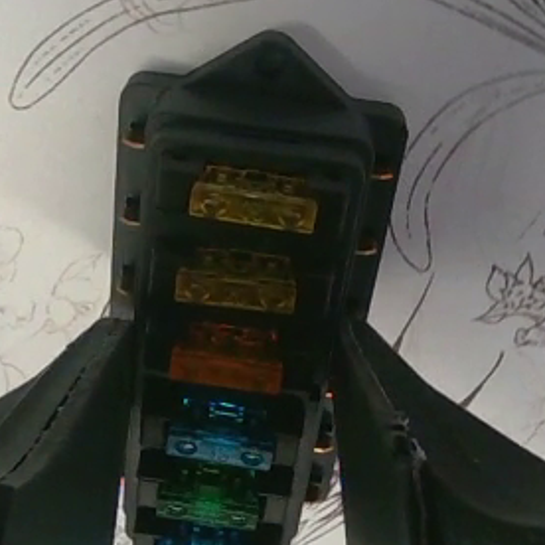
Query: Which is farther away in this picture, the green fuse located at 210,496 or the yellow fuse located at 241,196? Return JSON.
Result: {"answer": "green fuse"}
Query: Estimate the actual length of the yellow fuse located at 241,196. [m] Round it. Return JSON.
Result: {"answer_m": 0.02}
